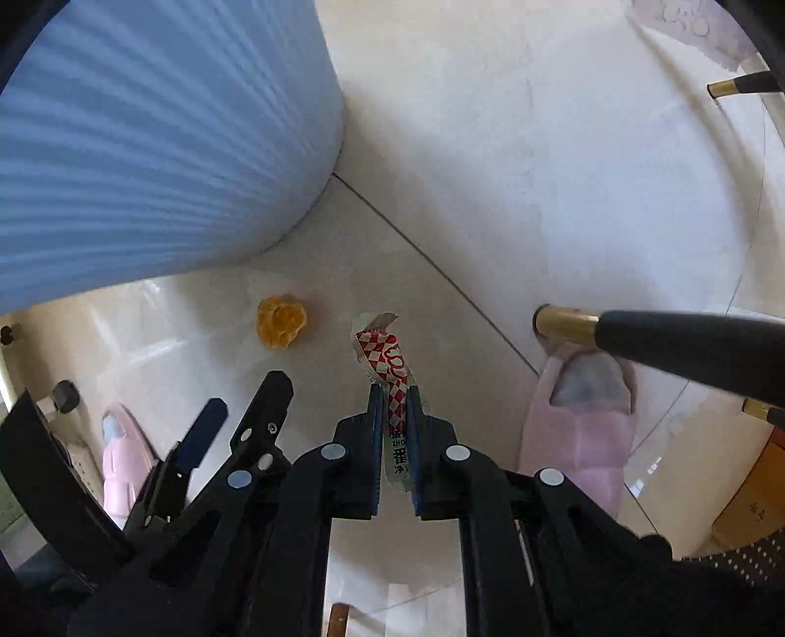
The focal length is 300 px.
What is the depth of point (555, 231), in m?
0.167
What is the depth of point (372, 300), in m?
0.180
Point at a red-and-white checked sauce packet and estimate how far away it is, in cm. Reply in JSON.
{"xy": [386, 364], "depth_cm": 12.5}
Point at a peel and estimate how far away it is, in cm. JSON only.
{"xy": [281, 321], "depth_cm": 17.4}
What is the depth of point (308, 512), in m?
0.054
